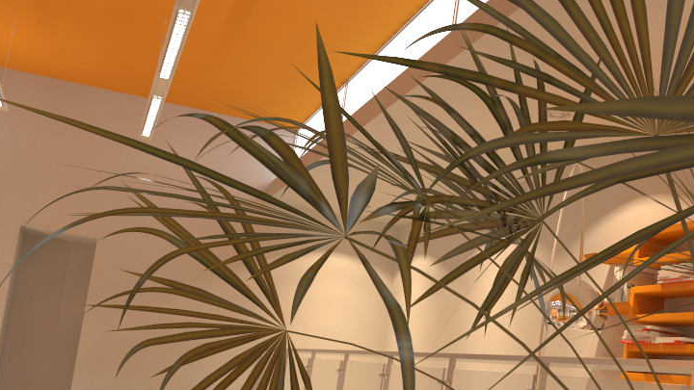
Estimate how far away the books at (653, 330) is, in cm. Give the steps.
Edge pixels: (629, 328), (682, 332)
Physical span ≈ 32.1 cm
Span in the image = √((682 − 629)² + (332 − 328)²) = 53 px
Focal length ≈ 850 px
Depth = focal length × physical span / span in the image = 850 × 32.1 / 53 = 514.8 cm
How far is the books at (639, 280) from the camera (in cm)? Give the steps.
Edge pixels: (616, 274), (657, 274)
Physical span ≈ 25.7 cm
Span in the image = 657 − 616 = 41 px
Depth = focal length × physical span / span in the image = 850 × 25.7 / 41 = 532.8 cm
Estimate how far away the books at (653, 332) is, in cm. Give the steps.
Edge pixels: (622, 337), (682, 333)
Physical span ≈ 36.4 cm
Span in the image = √((682 − 622)² + (337 − 333)²) = 60 px
Depth = focal length × physical span / span in the image = 850 × 36.4 / 60 = 515.7 cm
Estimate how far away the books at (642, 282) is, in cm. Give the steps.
Edge pixels: (625, 296), (655, 277)
Physical span ≈ 22.6 cm
Span in the image = √((655 − 625)² + (296 − 277)²) = 36 px
Depth = focal length × physical span / span in the image = 850 × 22.6 / 36 = 533.6 cm
